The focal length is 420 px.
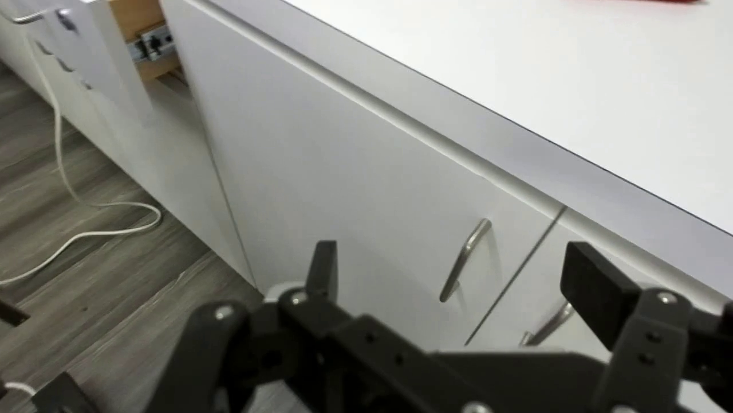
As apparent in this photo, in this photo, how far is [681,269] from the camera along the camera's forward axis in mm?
246

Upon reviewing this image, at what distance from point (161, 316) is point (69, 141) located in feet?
2.725

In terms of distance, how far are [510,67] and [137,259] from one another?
4.242ft

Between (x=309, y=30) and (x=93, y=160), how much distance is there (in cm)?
147.6

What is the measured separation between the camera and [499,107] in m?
0.273

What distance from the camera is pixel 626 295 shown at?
0.406 ft

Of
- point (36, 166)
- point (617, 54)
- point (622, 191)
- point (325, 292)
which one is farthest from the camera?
point (36, 166)

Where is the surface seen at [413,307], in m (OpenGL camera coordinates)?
(0.055, -0.126, -0.534)

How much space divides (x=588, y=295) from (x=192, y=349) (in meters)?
0.123

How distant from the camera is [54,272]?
1.237m

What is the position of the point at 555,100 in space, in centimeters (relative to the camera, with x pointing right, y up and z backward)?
(12.2, 7.1, -27.8)

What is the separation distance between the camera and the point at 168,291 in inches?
48.15

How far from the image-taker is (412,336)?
59.5cm

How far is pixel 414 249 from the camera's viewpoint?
447mm

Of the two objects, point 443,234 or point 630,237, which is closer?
point 630,237

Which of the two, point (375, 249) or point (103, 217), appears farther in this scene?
point (103, 217)

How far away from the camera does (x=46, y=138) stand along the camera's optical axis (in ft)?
5.068

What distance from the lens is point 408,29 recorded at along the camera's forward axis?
32.0cm

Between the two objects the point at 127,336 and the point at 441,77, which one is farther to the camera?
the point at 127,336

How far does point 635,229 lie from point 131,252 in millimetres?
1374

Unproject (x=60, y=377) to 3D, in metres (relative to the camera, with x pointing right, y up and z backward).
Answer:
(-0.745, -0.409, -1.013)

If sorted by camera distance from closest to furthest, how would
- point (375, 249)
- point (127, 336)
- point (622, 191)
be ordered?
point (622, 191), point (375, 249), point (127, 336)

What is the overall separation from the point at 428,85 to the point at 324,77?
0.396 ft
